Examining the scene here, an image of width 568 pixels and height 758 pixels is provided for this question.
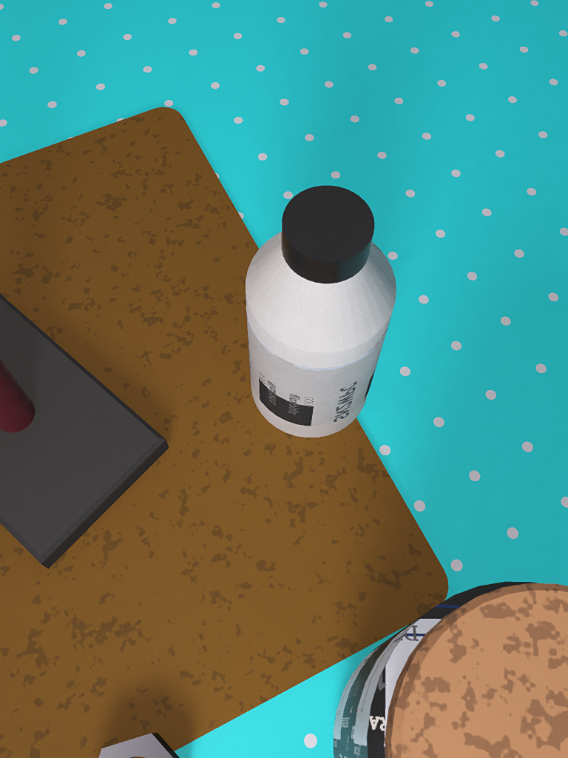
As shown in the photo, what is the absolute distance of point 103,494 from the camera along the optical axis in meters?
0.32

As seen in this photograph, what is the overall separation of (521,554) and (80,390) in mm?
207

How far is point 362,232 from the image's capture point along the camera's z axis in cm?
24.1

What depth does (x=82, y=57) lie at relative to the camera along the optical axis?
44.5cm

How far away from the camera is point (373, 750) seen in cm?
18.7

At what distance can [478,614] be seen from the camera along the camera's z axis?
0.18 meters

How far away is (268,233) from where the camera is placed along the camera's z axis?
1.295 feet

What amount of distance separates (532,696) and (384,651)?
0.06m

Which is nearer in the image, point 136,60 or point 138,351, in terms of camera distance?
point 138,351

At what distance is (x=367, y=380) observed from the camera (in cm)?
31.2

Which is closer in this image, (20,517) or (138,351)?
(20,517)

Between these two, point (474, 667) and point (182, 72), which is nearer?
point (474, 667)

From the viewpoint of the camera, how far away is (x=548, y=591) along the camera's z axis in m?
0.18

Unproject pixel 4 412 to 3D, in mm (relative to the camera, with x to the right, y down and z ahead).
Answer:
(-115, 14, 309)

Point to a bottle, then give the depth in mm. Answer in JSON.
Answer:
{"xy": [317, 313], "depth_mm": 257}

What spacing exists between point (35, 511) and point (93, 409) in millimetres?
50

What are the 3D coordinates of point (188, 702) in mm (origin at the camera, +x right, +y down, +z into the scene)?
(-38, 128, 298)
